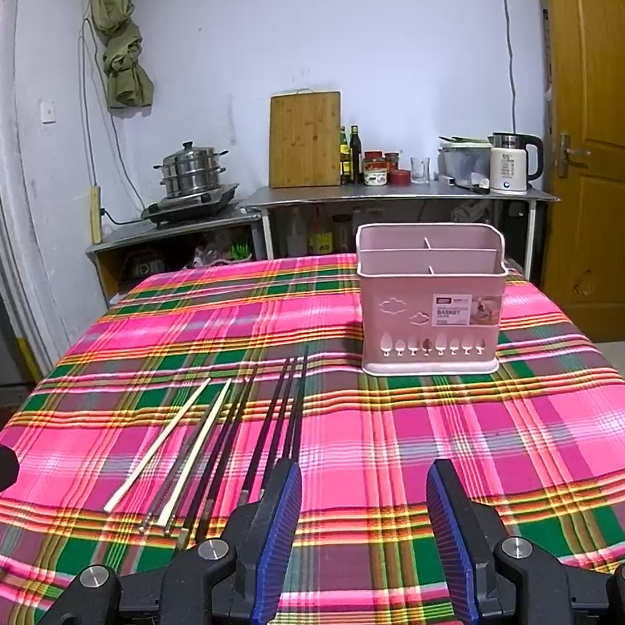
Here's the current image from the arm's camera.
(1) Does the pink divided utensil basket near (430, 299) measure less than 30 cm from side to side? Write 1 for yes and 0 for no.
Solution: 1
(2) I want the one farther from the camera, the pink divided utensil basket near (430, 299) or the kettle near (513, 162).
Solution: kettle
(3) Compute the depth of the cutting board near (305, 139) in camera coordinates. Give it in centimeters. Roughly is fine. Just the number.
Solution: 158
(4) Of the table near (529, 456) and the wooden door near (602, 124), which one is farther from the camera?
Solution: wooden door
